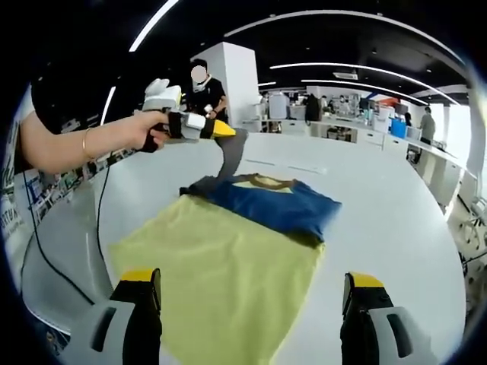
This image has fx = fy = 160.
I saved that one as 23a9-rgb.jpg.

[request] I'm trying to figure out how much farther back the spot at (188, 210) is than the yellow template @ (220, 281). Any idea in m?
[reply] Roughly 0.156 metres.
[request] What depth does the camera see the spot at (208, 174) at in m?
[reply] The camera is 0.538 metres from the spot at (208, 174).
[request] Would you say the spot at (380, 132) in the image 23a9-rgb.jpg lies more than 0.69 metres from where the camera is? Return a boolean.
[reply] true
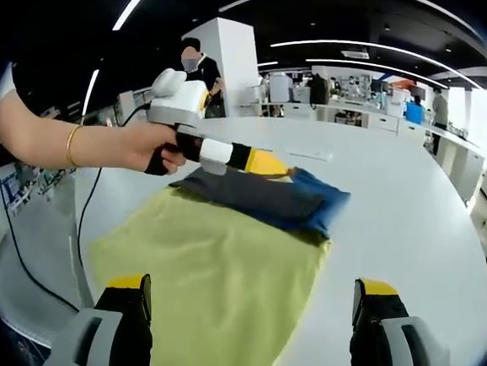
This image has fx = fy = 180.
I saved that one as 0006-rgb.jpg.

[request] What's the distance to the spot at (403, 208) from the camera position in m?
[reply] Looks like 0.233 metres.
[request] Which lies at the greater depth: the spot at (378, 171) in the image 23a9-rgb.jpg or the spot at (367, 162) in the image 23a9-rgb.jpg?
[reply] It would be the spot at (367, 162) in the image 23a9-rgb.jpg.
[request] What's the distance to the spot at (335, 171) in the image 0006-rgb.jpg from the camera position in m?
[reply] Roughly 0.385 metres from the viewpoint.
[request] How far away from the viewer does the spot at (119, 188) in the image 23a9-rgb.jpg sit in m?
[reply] Estimated at 0.557 metres.
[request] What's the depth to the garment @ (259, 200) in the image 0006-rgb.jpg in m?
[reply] About 0.309 metres.
